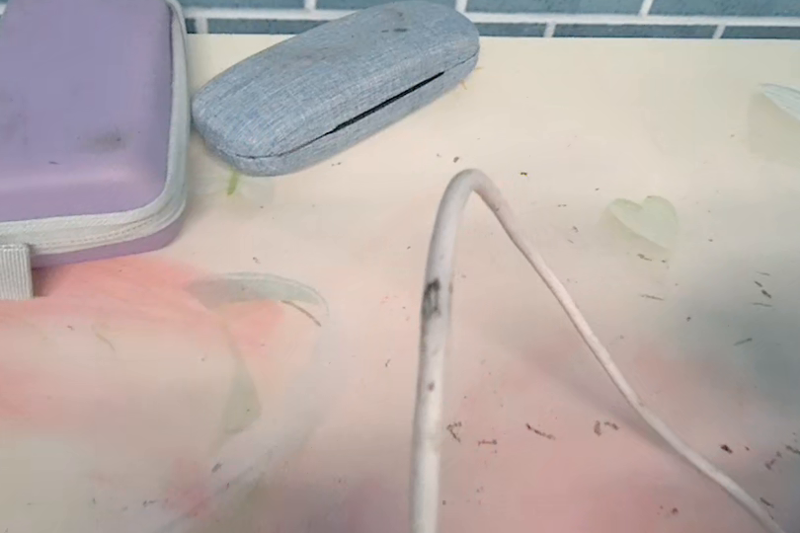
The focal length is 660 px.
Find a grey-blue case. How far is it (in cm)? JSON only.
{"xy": [334, 84], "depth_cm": 30.1}
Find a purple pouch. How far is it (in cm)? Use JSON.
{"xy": [57, 183], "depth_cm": 22.9}
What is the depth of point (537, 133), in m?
0.333
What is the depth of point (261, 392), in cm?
22.3
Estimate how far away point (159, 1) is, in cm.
32.3
